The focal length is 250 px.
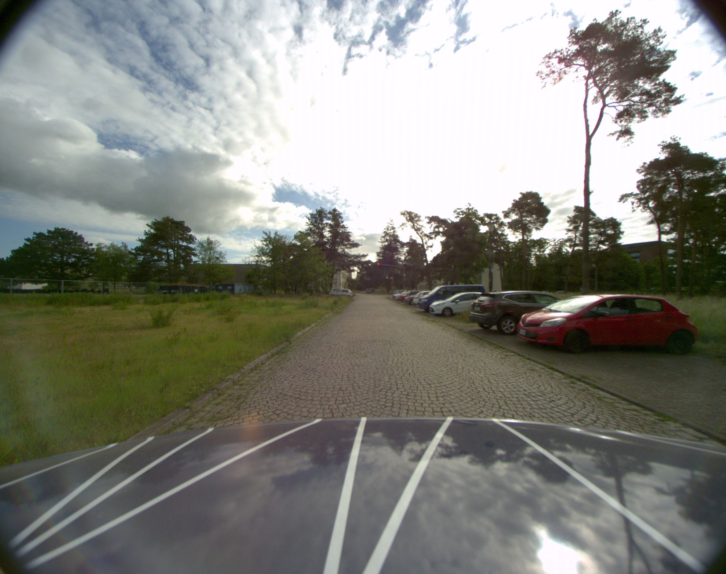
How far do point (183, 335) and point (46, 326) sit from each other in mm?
6918

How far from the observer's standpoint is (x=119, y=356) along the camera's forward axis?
589 centimetres

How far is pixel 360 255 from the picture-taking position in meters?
62.1

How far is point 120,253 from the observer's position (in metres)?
62.4

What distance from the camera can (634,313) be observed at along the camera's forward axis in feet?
21.1

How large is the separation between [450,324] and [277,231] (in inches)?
1355

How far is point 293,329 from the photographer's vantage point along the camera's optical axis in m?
9.46

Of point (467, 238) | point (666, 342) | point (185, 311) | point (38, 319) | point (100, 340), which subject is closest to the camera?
point (666, 342)

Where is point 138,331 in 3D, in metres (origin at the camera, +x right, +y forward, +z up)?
(-8.14, 9.20, -1.50)

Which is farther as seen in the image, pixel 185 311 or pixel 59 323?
pixel 185 311

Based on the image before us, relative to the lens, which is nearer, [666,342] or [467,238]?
[666,342]

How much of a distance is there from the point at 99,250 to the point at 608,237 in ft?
391

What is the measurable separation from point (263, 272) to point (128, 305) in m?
21.9

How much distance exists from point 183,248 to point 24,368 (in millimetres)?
70304

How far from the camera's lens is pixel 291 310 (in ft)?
53.0

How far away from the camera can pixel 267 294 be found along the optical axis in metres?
32.1

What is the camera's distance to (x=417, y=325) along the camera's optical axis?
39.5ft

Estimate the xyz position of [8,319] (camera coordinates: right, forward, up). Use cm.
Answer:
(-1568, 1123, -128)

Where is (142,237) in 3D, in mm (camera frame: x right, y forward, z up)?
(-49922, 57387, 11673)

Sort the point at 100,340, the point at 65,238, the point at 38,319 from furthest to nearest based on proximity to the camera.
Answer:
the point at 65,238 → the point at 38,319 → the point at 100,340

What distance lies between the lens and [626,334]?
249 inches

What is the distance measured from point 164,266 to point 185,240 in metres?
11.3

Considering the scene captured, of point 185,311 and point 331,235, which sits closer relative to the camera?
point 185,311
